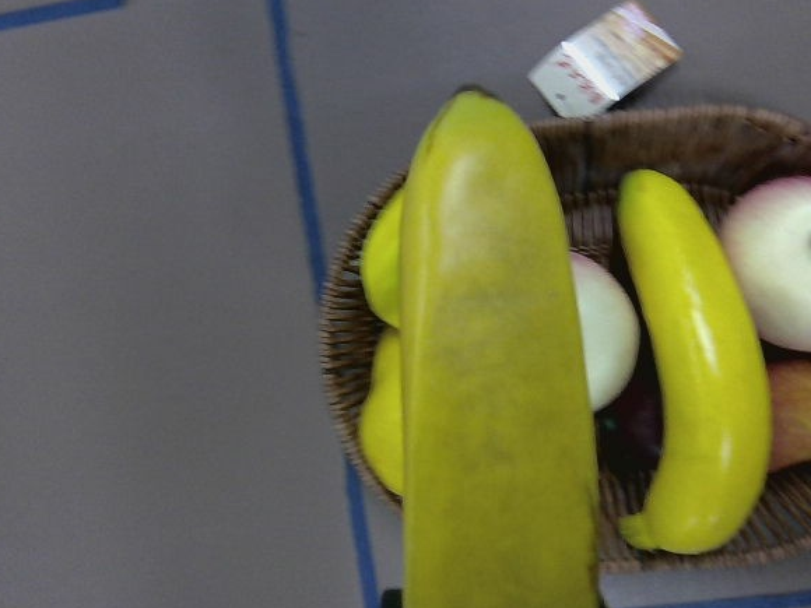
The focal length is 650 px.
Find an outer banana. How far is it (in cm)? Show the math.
Location: (705, 489)
Edge pixels: (694, 201), (695, 552)
Size in pixels = sqrt((695 - 694)**2 + (552 - 201)**2) = 351 px
Actual size ~ 15.9 cm
Distance from the camera = focal length * actual size / size in pixels = 650 * 15.9 / 351 = 29.4 cm
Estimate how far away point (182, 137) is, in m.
0.382
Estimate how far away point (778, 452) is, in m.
0.306
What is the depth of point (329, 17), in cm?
37.2
